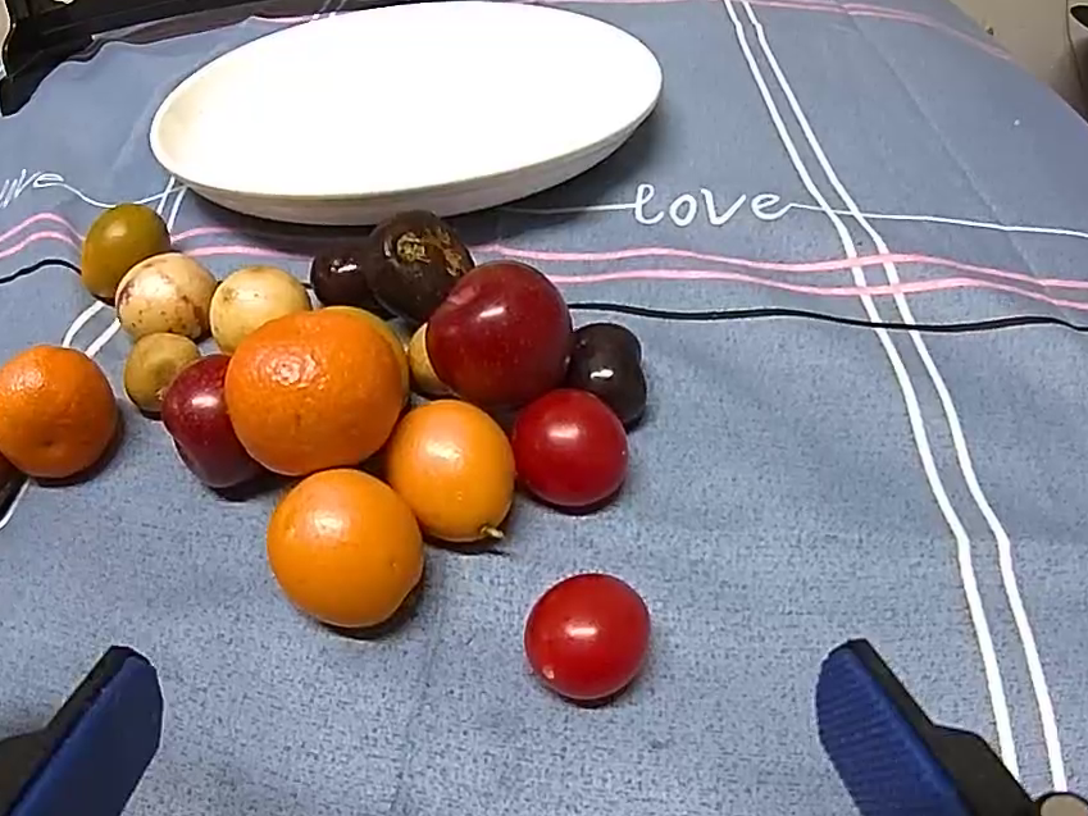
Input: If the tangerine at 346,550 tows the cherry tomato at 587,636 behind it, which way is the pair heading in the image, right or left?
Output: left
Input: To drag the cherry tomato at 587,636 away from the tangerine at 346,550, should I pull it leftward in the picture?
Output: no
